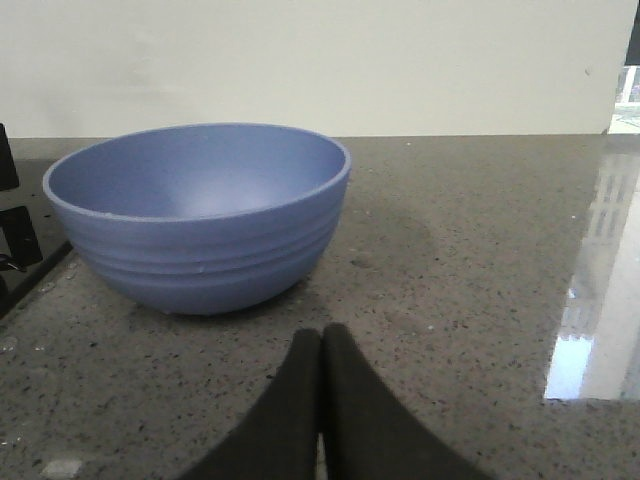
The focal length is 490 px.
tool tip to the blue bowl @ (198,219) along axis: 7.6 cm.
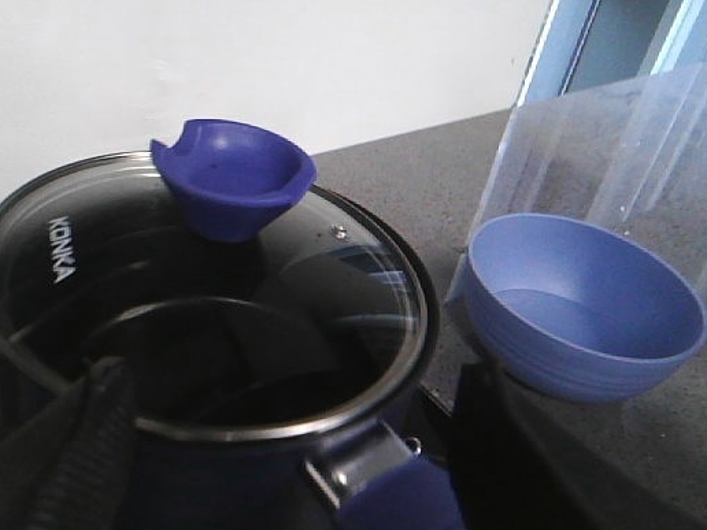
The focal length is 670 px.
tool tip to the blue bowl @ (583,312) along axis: 33.2 cm.
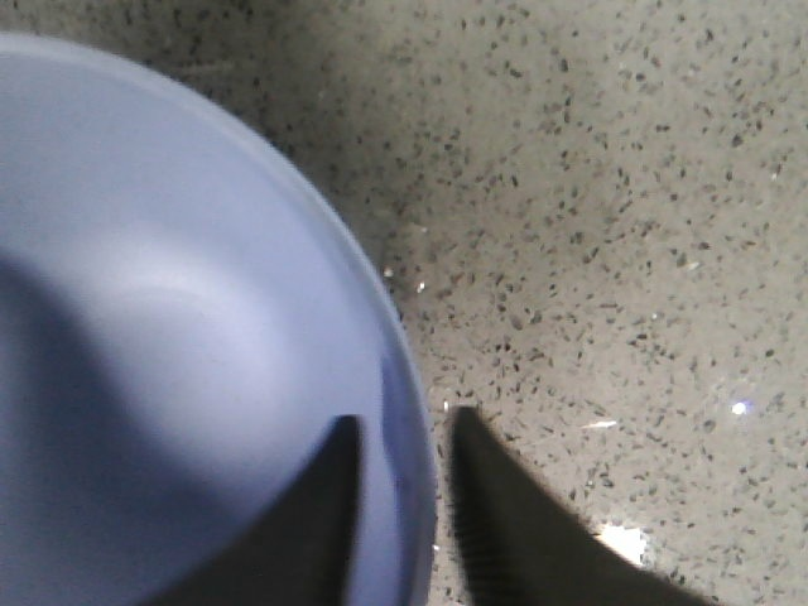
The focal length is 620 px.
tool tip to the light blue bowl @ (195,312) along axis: 4.9 cm.
